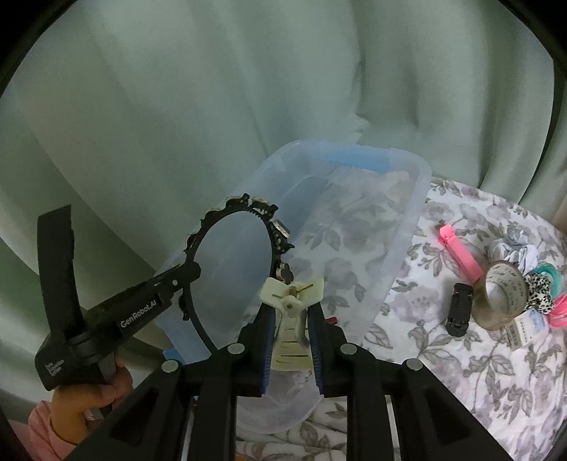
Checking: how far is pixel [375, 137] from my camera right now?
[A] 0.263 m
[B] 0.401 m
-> [B]
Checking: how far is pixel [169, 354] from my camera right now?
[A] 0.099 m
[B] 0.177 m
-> [B]
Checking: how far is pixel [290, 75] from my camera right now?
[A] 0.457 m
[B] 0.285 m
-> [B]
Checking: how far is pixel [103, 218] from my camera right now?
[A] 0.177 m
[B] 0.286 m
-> [A]
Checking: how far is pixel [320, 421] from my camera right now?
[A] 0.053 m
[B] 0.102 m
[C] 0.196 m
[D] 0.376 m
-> [C]
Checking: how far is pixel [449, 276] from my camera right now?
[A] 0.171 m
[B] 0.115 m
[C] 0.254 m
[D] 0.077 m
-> [C]
